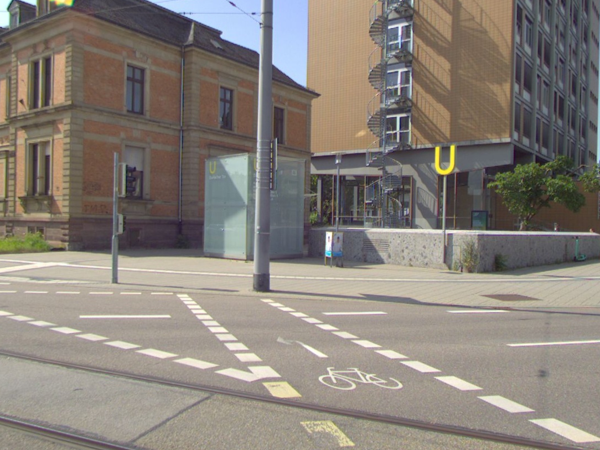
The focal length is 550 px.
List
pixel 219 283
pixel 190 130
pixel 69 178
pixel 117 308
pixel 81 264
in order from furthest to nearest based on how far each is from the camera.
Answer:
pixel 190 130 > pixel 69 178 > pixel 81 264 > pixel 219 283 > pixel 117 308

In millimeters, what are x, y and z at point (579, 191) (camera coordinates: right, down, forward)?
(18211, -2133, 37602)

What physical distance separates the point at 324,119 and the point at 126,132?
25.4 metres

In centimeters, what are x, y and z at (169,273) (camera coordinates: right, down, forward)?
(-393, 141, 1625)

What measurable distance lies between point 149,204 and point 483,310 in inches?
811

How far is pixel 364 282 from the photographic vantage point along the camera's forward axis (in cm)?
1575

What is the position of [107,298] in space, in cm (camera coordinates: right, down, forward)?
(-403, 147, 1119)

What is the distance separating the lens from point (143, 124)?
2821 centimetres

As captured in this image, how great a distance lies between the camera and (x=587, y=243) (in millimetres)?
27926

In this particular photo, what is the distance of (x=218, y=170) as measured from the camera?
23.2 m

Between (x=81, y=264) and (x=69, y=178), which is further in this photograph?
(x=69, y=178)

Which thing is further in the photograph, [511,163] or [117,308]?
[511,163]

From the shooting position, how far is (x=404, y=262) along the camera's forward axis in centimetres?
2184

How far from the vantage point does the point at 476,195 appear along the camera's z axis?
4618 cm

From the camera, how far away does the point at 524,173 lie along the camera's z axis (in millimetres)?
38710

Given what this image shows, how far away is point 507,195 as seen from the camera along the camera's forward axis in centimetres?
3920

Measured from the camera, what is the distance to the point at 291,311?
10.3 m

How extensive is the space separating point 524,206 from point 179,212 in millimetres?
24022

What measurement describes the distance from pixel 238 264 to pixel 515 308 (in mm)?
9630

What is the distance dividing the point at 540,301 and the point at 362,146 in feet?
114

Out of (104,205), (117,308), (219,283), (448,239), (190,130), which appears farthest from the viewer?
(190,130)

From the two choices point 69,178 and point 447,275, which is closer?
point 447,275

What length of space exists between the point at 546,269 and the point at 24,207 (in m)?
24.0
